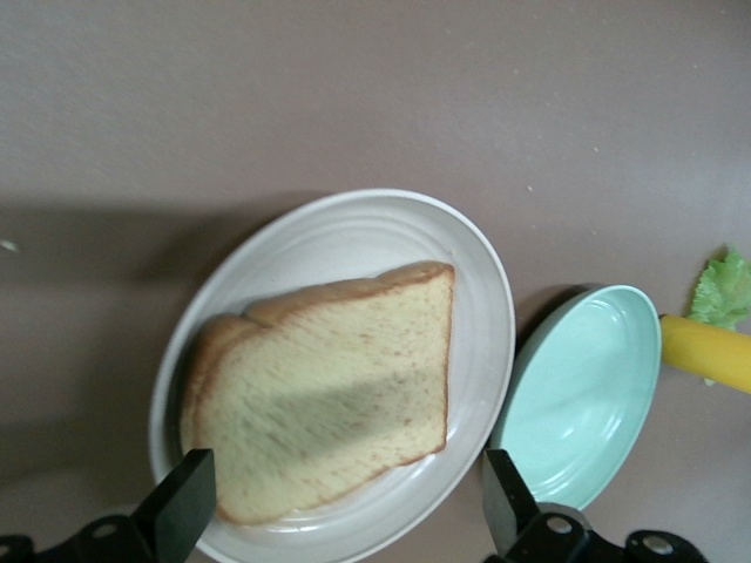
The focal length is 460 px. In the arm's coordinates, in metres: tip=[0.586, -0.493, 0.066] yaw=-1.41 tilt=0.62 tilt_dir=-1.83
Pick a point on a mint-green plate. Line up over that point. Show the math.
Mint-green plate: at (587, 398)
Spot straight below the gripper: (297, 398)
Gap right in the image ≈ 0.268 m
Gap up in the image ≈ -0.108 m
Image right, in the arm's axes = (cos(yaw), sin(yaw)) = (cos(-1.41), sin(-1.41)) = (0.160, -0.987)
Image up, in the arm's axes = (-sin(yaw), cos(yaw)) = (0.987, 0.160)
Move = gap right × image right + gap up × image up = 0.268 × (0.160, -0.987) + (-0.108) × (0.987, 0.160) = (-0.064, -0.282) m
Goal = tip + move = (0.586, -0.493) + (-0.064, -0.282) = (0.522, -0.775) m
Distance to move = √((-0.064)² + (-0.282)²) = 0.289 m
Lined up already (within 0.02 m)? 0.289 ≥ 0.02, so no
